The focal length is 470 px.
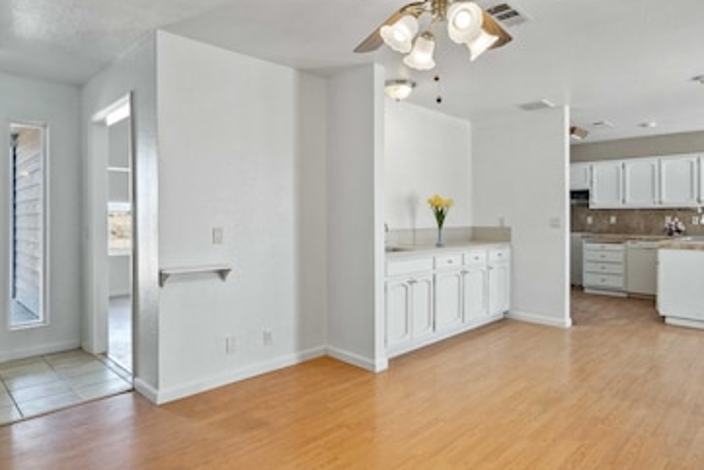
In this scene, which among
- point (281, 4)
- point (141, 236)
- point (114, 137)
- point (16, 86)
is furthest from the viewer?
point (114, 137)

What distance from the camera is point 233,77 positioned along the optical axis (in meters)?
3.72

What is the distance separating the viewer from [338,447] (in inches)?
104

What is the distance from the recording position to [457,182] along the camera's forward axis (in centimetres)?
587

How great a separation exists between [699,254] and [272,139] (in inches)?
189

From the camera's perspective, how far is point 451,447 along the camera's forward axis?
2574 mm

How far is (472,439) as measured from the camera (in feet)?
8.69

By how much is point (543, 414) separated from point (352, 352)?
1719 millimetres

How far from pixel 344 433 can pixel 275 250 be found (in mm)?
1722

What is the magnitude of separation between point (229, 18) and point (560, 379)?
11.6 feet

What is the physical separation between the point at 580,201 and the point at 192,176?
22.2 feet

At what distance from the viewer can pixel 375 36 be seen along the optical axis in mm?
2280

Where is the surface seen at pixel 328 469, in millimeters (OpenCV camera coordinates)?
(-101, 1210, 2436)

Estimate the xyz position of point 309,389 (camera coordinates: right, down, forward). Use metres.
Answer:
(-0.29, 1.16, 3.55)

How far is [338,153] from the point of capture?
13.8 feet

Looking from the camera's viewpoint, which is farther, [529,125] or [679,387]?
[529,125]

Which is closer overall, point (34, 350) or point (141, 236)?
point (141, 236)

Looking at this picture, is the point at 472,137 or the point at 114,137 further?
the point at 114,137

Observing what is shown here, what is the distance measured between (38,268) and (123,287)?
3.68 meters

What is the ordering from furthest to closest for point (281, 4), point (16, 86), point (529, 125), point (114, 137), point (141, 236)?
1. point (114, 137)
2. point (529, 125)
3. point (16, 86)
4. point (141, 236)
5. point (281, 4)

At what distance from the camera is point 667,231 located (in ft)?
21.1

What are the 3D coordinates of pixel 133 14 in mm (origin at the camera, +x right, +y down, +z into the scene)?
(-1327, -1370, 3060)

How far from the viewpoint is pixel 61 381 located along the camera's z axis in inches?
155
